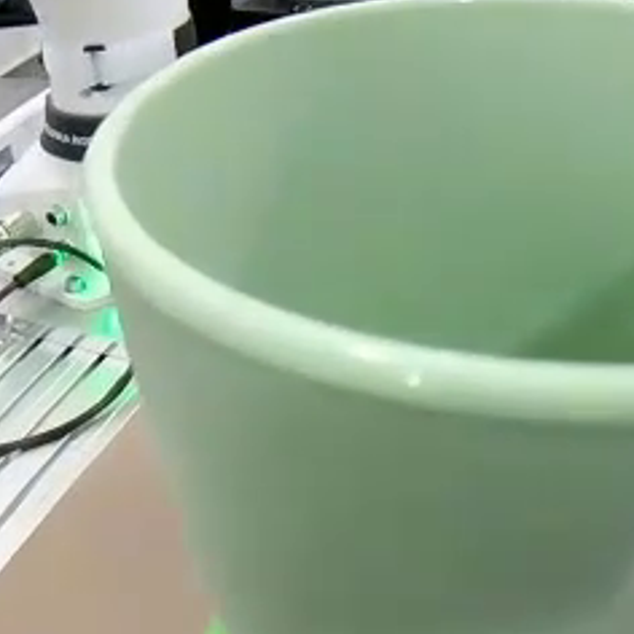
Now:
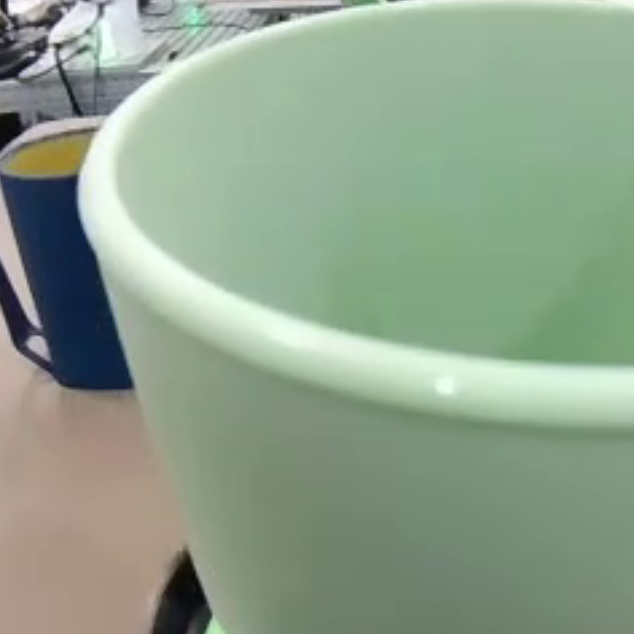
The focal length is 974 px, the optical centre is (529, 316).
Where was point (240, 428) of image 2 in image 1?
on the gripper
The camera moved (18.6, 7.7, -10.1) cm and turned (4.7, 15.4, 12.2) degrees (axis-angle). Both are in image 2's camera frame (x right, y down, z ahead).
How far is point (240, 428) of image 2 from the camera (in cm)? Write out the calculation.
Match in image 1: it moves with the camera, so can't triangulate
Depth ≈ 6.2 cm
